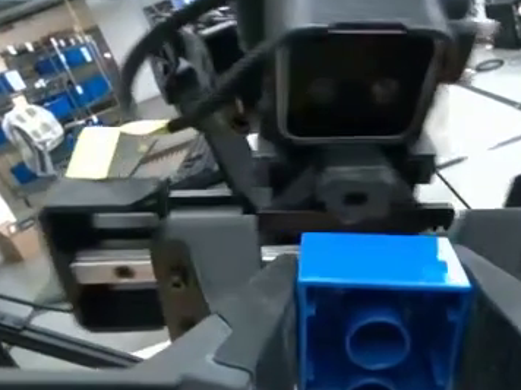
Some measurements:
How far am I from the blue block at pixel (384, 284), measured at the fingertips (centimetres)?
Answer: 2.5 centimetres.
